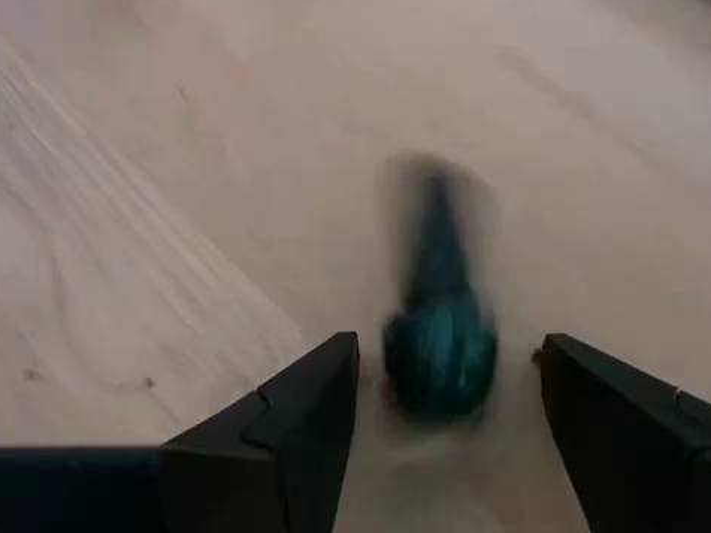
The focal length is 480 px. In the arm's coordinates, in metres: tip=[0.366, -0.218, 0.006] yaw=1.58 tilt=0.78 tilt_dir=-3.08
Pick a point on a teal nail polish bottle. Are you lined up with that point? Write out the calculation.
Teal nail polish bottle: pixel (439, 354)
Spot straight below the gripper: (446, 349)
Offset right in the image ~ -0.002 m
Offset up in the image ~ -0.002 m
Image right, in the arm's axes = (cos(yaw), sin(yaw)) = (cos(1.58), sin(1.58)) = (-0.009, 1.000)
Image up, in the arm's axes = (-sin(yaw), cos(yaw)) = (-1.000, -0.009)
Move = offset right * image right + offset up * image up = -0.002 * (-0.009, 1.000) + (-0.002) * (-1.000, -0.009) = (0.002, -0.002) m
Goal = tip + move = (0.366, -0.218) + (0.002, -0.002) = (0.368, -0.220) m
Distance to move = sqrt(0.002**2 + (-0.002)**2) = 0.003 m
Lined up (within 0.02 m)? 0.003 < 0.02, so yes
